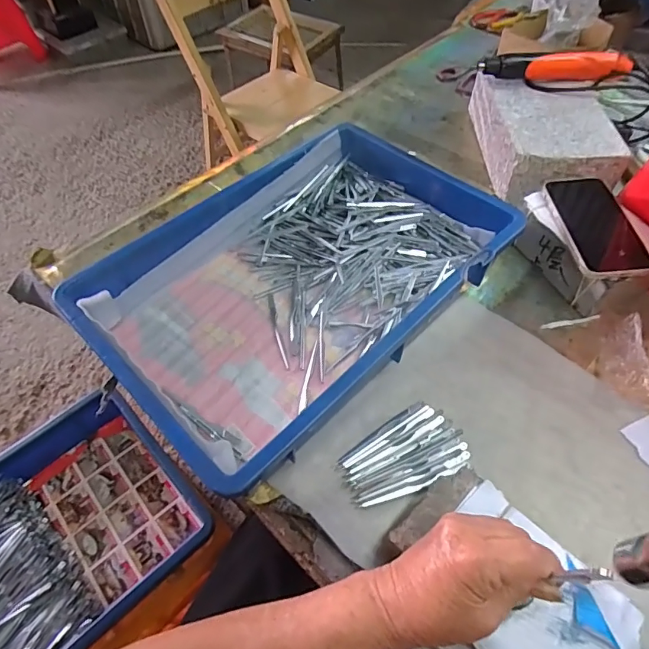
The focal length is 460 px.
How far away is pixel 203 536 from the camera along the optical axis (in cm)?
57.1

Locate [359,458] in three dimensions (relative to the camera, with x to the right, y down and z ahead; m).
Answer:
(0.032, 0.123, 0.421)

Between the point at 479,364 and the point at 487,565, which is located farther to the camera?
the point at 479,364

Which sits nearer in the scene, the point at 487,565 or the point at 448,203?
the point at 487,565

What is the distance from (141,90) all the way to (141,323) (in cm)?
137.8

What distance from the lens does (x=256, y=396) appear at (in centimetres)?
45.7

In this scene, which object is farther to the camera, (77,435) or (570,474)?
(77,435)

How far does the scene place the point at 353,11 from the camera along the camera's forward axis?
2158 mm

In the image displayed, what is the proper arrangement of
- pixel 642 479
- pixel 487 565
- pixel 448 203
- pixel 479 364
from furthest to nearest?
pixel 448 203, pixel 479 364, pixel 642 479, pixel 487 565

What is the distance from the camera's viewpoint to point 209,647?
0.255 m

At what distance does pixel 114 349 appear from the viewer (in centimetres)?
42.0

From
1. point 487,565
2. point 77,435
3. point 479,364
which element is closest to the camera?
point 487,565

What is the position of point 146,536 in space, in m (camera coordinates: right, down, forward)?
(-0.244, 0.290, 0.630)

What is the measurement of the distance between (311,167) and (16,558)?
60.3cm

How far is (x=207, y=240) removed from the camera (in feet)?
1.786

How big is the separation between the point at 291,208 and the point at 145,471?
0.442 m

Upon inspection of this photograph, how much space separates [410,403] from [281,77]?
43.40 inches

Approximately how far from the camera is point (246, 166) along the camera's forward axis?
67.4cm

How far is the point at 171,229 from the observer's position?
50.8cm

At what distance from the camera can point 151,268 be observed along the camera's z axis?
0.506 metres

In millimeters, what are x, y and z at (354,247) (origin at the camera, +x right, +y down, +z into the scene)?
(36, -92, 547)

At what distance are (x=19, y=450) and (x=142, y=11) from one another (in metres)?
1.595

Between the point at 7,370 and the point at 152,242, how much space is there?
790 millimetres
